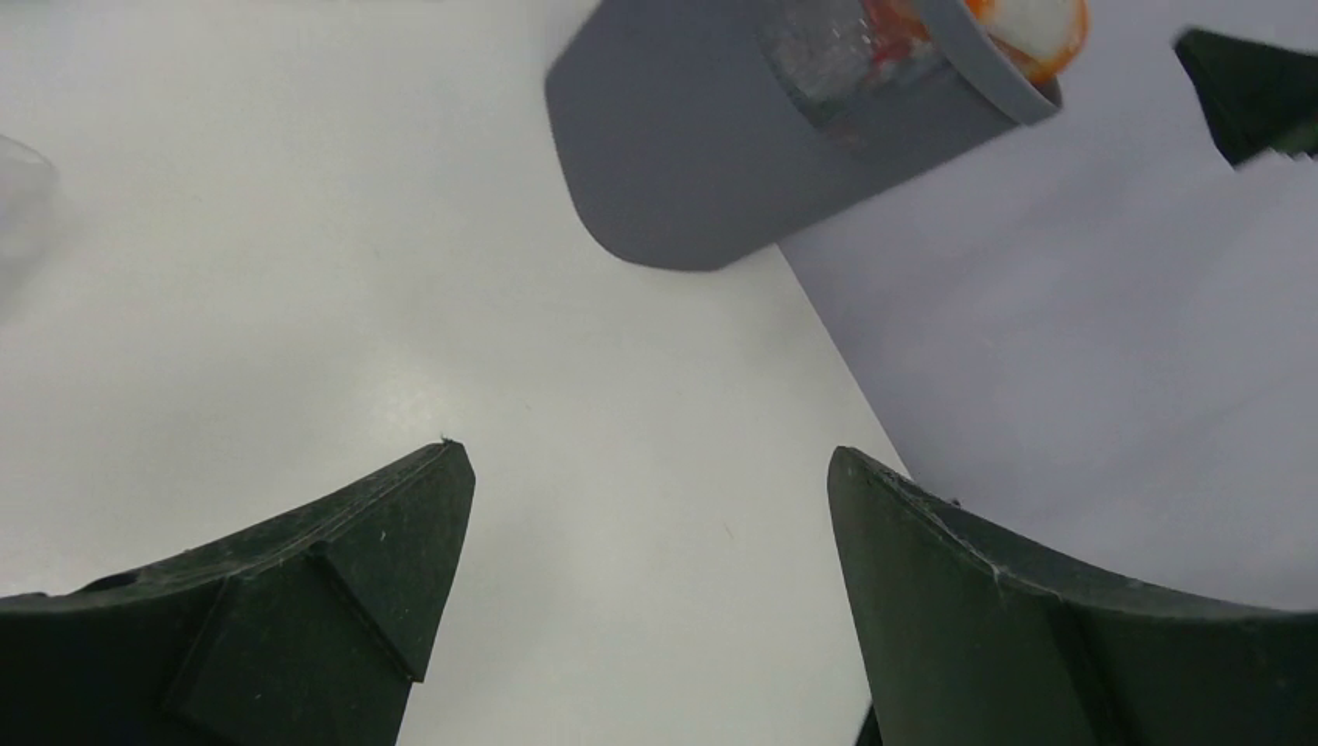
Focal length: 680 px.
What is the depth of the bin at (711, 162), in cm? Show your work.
Actual size ~ 31.9 cm
Edge pixels: (554, 135), (998, 135)
Apparent size = 998 - 554 = 444 px
Distance = focal length * actual size / apparent size = 680 * 31.9 / 444 = 48.9 cm
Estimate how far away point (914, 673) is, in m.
0.095
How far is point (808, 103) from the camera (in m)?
0.407
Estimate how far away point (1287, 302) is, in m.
0.579
